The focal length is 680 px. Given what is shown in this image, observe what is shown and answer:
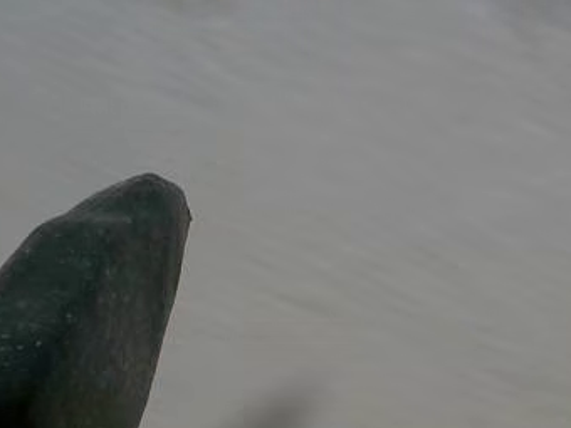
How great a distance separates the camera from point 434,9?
0.500 ft

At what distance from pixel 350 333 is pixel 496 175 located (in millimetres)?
74

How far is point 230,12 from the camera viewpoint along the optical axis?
0.573 feet

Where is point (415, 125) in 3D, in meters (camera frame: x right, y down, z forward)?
(0.033, -0.023, 0.169)

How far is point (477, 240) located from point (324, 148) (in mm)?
48

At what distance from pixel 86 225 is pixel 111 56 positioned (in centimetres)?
12.7

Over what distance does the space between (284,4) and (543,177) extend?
3.03 inches

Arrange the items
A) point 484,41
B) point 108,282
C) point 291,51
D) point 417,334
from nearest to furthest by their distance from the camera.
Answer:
point 108,282 < point 484,41 < point 291,51 < point 417,334

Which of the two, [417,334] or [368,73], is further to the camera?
[417,334]

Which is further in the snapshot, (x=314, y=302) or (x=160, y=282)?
(x=314, y=302)

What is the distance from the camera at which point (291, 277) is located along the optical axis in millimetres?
211

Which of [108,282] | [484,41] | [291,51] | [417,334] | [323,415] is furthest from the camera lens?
[323,415]

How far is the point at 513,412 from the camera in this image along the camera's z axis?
19.7 centimetres

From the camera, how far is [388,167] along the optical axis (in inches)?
6.99

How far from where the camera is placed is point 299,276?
20.9cm

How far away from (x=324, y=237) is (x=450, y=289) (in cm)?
3.9

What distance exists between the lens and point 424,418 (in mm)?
218

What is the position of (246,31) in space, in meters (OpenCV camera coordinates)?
(-0.010, -0.048, 0.175)

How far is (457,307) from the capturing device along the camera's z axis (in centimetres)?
18.9

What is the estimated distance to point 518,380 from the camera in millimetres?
190

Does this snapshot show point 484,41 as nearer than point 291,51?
Yes

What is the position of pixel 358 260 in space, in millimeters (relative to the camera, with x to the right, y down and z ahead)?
(21, 13, 197)

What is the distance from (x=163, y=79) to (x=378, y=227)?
7.3 centimetres
